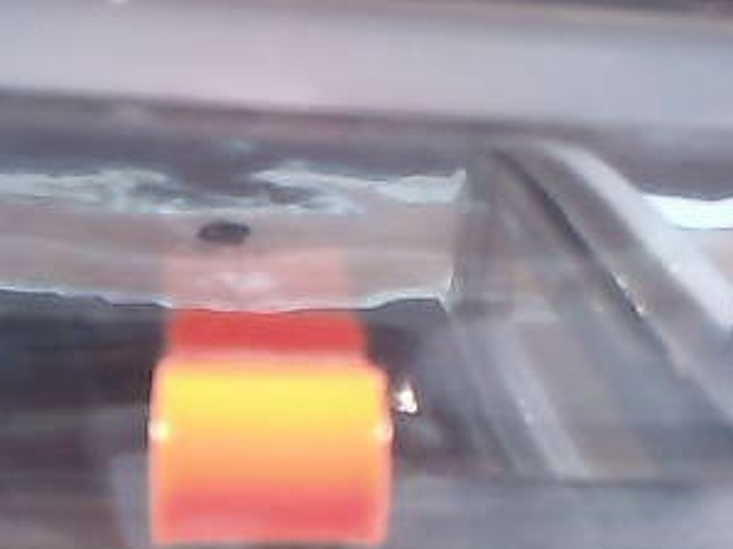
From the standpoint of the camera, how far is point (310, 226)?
8.3 centimetres

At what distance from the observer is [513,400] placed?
0.297ft

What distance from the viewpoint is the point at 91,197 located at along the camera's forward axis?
77 millimetres

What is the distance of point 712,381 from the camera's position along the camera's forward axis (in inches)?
3.74

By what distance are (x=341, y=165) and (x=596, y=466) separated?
36 millimetres

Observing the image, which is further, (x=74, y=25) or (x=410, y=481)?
(x=410, y=481)

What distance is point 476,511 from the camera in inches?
3.75

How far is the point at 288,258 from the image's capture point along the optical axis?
0.274 feet

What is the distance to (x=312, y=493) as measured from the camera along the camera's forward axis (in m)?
0.076

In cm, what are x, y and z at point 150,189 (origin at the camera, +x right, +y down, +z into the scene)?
(-1.5, -0.6, 7.8)

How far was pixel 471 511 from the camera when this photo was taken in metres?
0.095

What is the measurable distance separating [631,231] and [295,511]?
33mm

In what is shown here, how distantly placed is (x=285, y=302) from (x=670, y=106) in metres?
0.031

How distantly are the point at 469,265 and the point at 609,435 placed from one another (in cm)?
2.1

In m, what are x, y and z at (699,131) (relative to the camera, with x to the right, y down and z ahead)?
(0.024, -0.010, 0.082)

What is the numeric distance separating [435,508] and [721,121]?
38mm

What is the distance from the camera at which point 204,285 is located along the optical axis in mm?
82

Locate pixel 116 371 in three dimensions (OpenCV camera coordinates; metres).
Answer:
(-0.019, 0.007, 0.083)

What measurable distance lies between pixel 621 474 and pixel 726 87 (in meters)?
0.035
